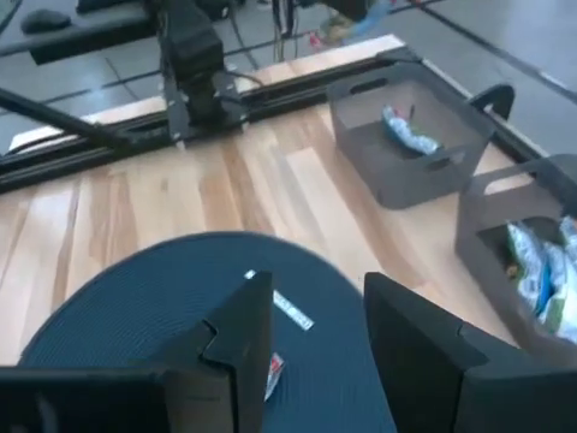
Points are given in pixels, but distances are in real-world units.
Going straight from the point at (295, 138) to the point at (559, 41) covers 264.1cm.
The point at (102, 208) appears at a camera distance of 54.7cm.
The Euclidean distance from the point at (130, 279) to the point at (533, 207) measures 46.1cm.
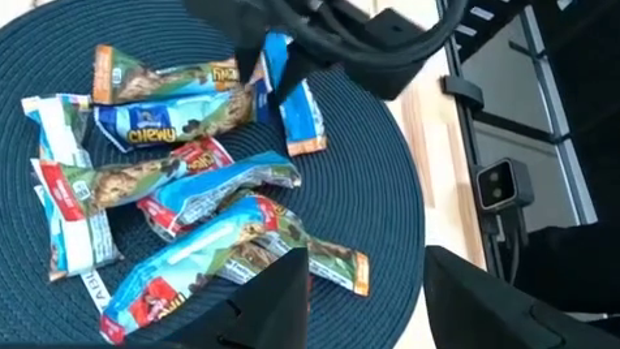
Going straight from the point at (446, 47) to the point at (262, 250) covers 39.1cm.
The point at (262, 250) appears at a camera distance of 29.0cm.
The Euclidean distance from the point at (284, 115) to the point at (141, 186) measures 13.8cm.
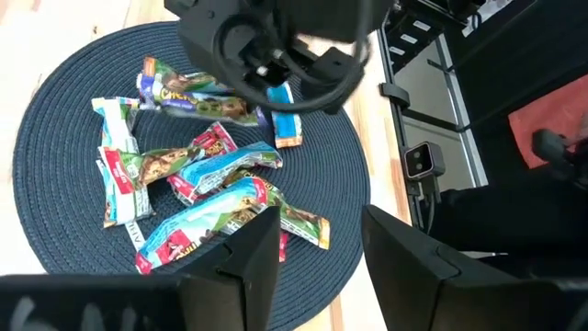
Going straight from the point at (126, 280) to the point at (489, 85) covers 243.9cm.
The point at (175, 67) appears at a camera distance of 34.8cm.
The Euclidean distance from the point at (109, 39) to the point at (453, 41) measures 264.3cm.
